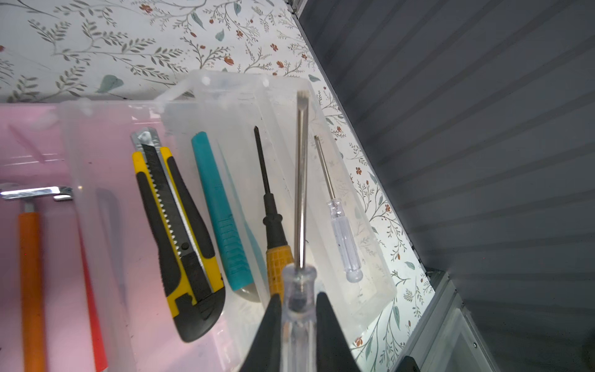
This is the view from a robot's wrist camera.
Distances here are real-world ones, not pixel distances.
* **dist point (179, 270) to point (313, 336):** 0.12 m
* **dist point (361, 155) to point (197, 179):** 0.35 m
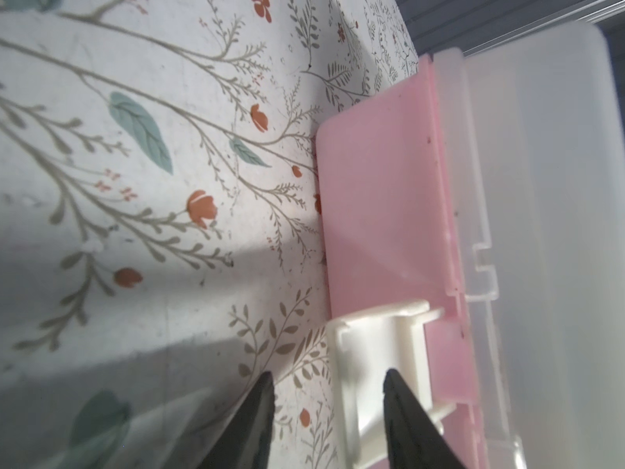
* **dist point (122, 221) to point (216, 154):** 0.04 m
* **dist point (304, 341) to point (542, 93):** 0.14 m
